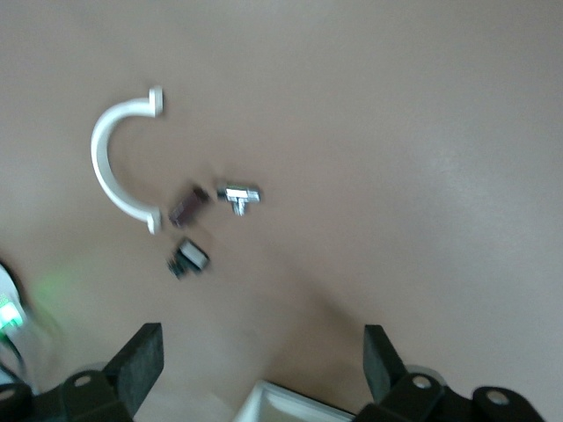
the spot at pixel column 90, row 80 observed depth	44.0 cm
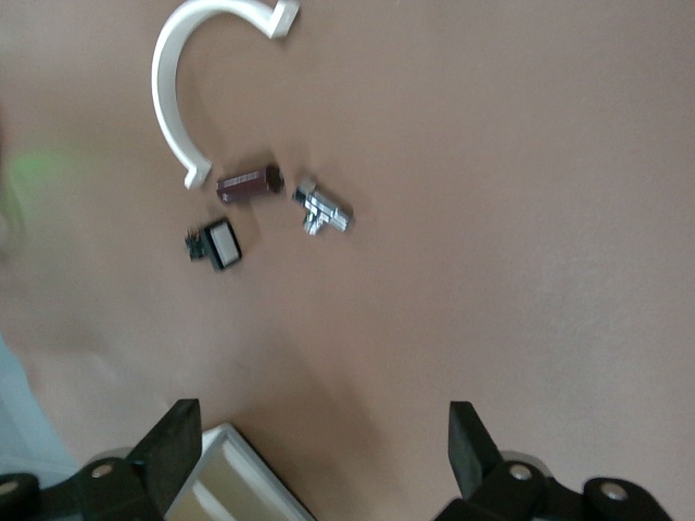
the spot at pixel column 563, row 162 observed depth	32.0 cm
